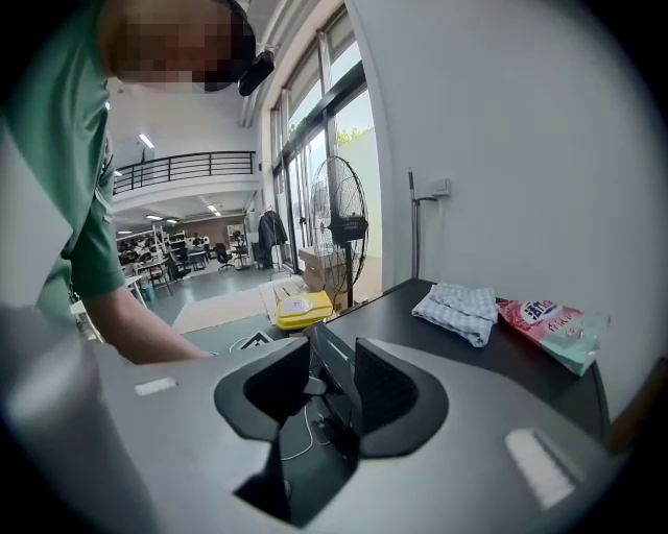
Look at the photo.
Can you tell how far the point at (x=227, y=311) is from the camera?
A) 1.96 metres
B) 3.09 metres
C) 4.87 metres
A
Can you tell how far the detergent drawer located at (x=330, y=370) is from the camera?
A) 0.22 metres
B) 0.14 metres
A
Can you tell how far the point at (x=302, y=229) is from the camera?
A) 2.53 metres
B) 1.74 metres
C) 3.67 metres
A
Can you tell how far the point at (x=242, y=152) is from the camera?
A) 7.59 metres
B) 16.39 metres
C) 3.51 metres
C
Can you tell how far the point at (x=351, y=361) is from the camera?
A) 0.23 metres
B) 0.50 metres
A
Can you tell how far the point at (x=260, y=257) is from the camera?
A) 3.81 metres
B) 1.94 metres
C) 0.50 metres
D) 0.99 metres
A
The point at (x=279, y=128) — depth?
A) 1.30 metres
B) 12.98 metres
C) 2.81 metres
D) 6.04 metres
C
